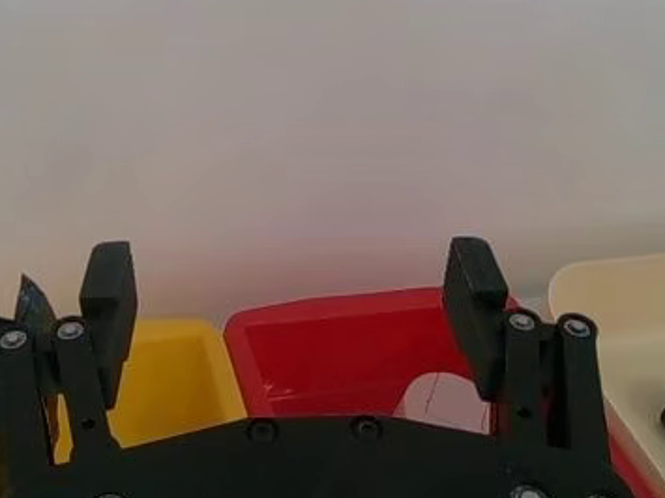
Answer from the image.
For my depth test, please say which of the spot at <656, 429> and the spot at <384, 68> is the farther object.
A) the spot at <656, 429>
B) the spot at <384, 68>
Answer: A)
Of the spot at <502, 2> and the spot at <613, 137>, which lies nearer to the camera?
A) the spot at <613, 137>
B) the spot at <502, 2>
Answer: B)
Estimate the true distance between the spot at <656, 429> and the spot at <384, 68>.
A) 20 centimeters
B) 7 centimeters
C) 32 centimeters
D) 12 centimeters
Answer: C)
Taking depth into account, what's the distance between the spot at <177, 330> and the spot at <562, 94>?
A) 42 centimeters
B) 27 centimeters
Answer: B)
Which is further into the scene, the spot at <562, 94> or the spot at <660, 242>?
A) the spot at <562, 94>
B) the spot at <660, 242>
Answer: B)
